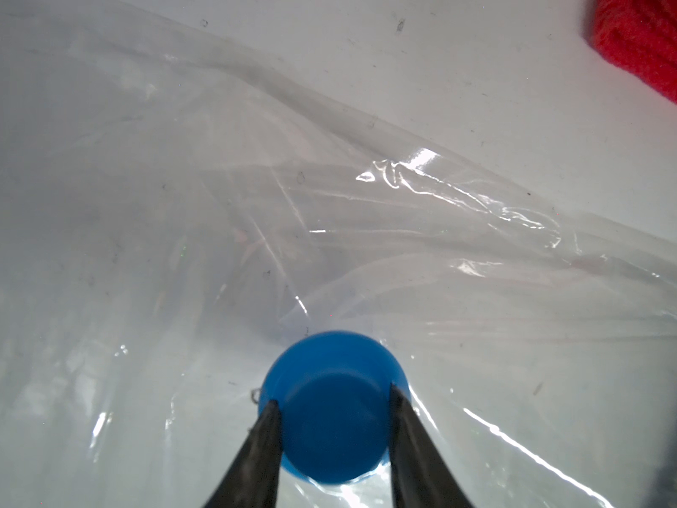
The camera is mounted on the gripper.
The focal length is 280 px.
What depth does the camera see the round blue valve cap at (334, 365) at in cm? Answer in a sentence.
=> I'd say 9 cm.
how far between the spot at (606, 121) and the spot at (298, 162)
Use cm. Answer in a sentence.
=> I get 18 cm.
I want to know how far the spot at (233, 255) is from the round blue valve cap at (334, 365). Use cm. Answer in a sentence.
=> The distance is about 8 cm.
